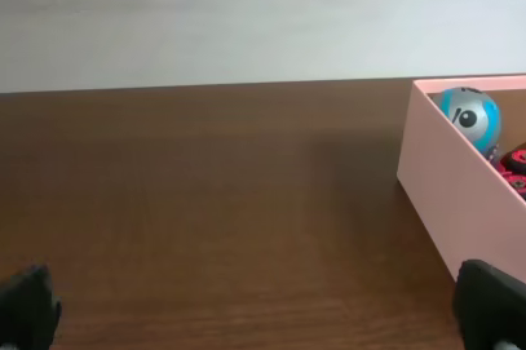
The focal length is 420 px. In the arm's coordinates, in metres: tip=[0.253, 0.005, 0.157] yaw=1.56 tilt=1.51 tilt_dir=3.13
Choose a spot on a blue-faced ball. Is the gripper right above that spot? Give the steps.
Blue-faced ball: pixel (469, 109)
Going straight down, the gripper lands: below the image
Offset right in the image ≈ 0.159 m
Offset up in the image ≈ 0.224 m
Image right, in the arm's axes = (cos(yaw), sin(yaw)) = (cos(1.56), sin(1.56)) = (0.011, 1.000)
Image up, in the arm's axes = (-sin(yaw), cos(yaw)) = (-1.000, 0.011)
Move = offset right × image right + offset up × image up = 0.159 × (0.011, 1.000) + 0.224 × (-1.000, 0.011) = (-0.222, 0.161) m
Goal = tip + move = (0.253, 0.005) + (-0.222, 0.161) = (0.031, 0.166) m
Distance to move = √((-0.222)² + 0.161²) = 0.274 m
Lined up (within 0.02 m)? 0.274 ≥ 0.02, so no
